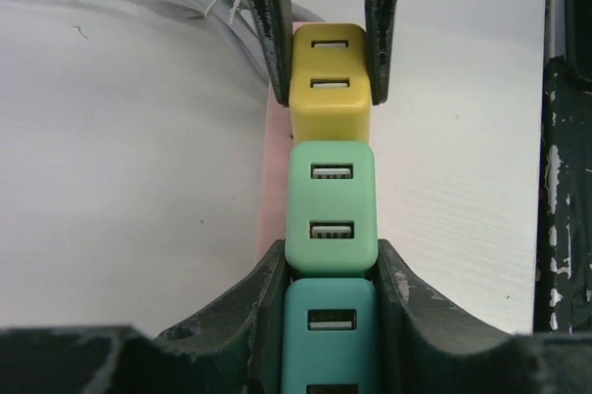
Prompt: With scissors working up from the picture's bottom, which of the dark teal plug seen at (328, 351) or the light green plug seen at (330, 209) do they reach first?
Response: The dark teal plug

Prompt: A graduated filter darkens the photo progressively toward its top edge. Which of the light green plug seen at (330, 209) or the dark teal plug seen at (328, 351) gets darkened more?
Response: The light green plug

